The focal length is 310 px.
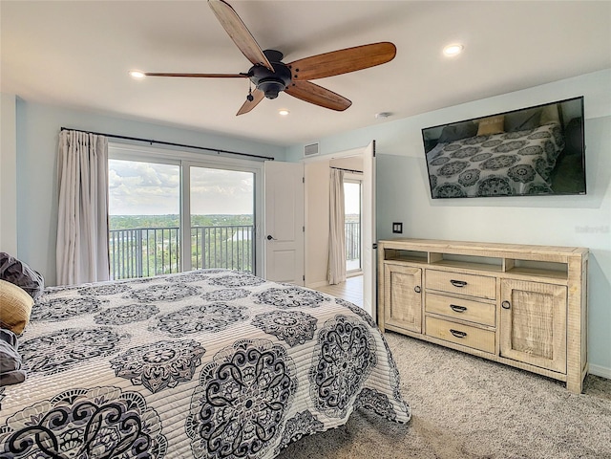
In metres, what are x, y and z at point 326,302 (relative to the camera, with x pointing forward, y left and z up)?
(1.93, -0.13, -0.45)

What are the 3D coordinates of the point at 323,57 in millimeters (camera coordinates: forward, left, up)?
(1738, -98, 952)

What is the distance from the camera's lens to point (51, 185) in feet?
10.8

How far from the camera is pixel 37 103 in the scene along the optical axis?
316cm

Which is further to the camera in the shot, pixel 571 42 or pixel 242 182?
pixel 242 182

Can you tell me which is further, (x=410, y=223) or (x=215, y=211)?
(x=215, y=211)

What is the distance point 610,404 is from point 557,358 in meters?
0.36

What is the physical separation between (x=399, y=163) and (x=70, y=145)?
12.0ft

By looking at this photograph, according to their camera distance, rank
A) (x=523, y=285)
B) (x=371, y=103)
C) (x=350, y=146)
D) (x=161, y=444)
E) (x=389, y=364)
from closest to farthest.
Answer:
(x=161, y=444) → (x=389, y=364) → (x=523, y=285) → (x=371, y=103) → (x=350, y=146)

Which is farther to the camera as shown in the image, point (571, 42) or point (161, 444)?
point (571, 42)

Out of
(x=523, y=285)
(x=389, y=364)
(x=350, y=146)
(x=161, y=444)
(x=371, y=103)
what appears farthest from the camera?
(x=350, y=146)

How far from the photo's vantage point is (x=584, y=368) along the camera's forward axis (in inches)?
96.0

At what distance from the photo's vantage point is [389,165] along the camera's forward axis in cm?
389

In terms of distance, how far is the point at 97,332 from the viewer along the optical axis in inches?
57.4

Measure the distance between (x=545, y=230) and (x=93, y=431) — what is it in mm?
3343

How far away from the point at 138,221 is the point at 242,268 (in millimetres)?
1954

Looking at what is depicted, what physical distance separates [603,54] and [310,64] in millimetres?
2101

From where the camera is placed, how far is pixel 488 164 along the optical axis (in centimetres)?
295

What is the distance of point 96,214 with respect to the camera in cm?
346

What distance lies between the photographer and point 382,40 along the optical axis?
2.02 meters

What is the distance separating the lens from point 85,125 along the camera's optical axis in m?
3.44

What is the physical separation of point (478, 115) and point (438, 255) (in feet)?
4.75

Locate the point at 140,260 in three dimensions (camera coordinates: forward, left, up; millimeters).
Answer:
(4477, 2355, -444)
